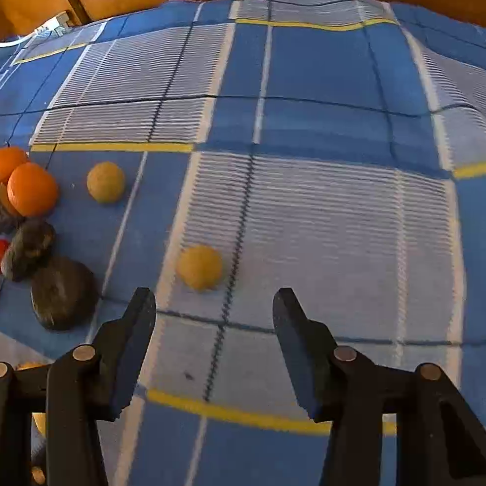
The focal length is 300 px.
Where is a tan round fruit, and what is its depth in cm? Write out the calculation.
Pixel: (199, 266)
Edges: (176, 267), (223, 267)
Size in pixels = 223 - 176 = 47 px
True size ≈ 2.5 cm
Depth = focal length × true size / size in pixels = 300 × 2.5 / 47 = 16.0 cm
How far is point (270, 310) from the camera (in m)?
0.152
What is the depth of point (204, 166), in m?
0.198
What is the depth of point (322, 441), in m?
0.115
